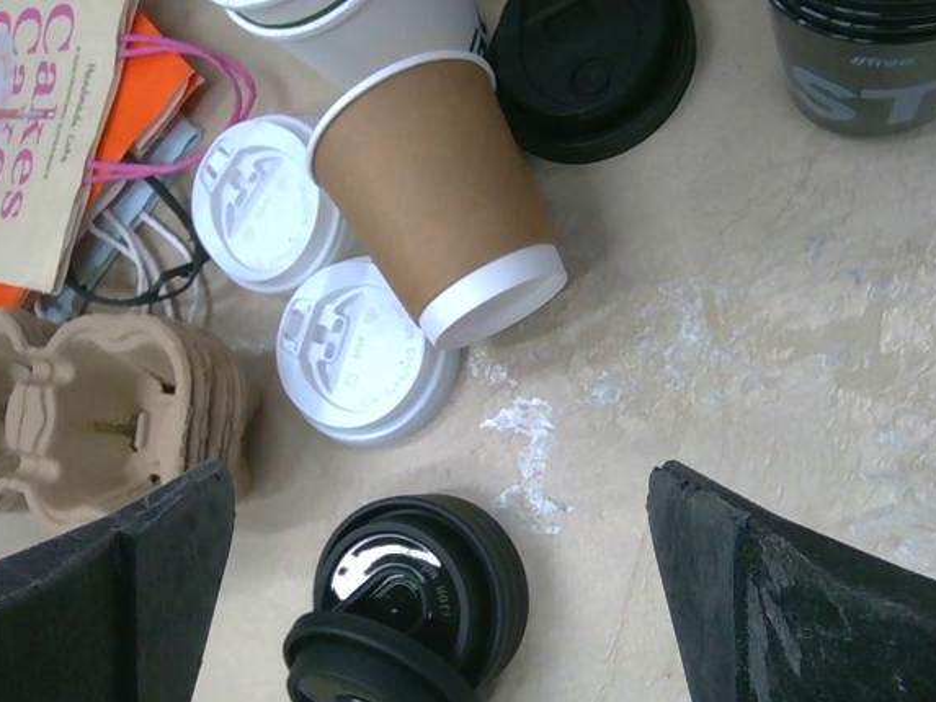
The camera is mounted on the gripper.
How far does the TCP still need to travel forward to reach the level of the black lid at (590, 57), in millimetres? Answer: Estimated 209 millimetres.
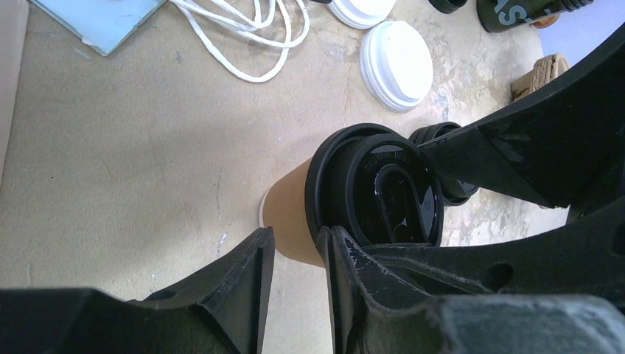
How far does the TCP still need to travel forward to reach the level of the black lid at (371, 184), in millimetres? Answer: Estimated 21 millimetres.
